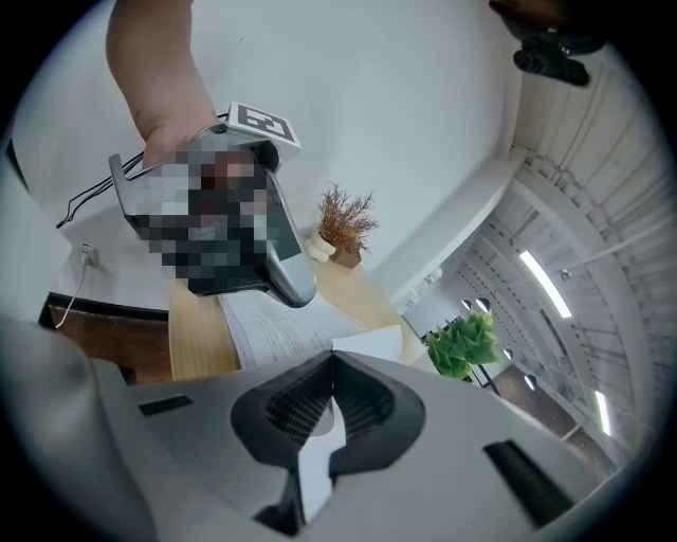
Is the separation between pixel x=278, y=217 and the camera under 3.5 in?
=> no
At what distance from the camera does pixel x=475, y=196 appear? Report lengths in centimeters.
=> around 111.7 cm
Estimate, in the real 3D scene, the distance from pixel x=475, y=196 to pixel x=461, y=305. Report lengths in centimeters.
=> around 454.9 cm
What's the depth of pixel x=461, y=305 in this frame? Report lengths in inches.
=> around 169.3 in
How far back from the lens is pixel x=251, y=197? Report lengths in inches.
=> around 4.2 in
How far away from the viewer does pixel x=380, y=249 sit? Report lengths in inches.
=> around 48.4 in
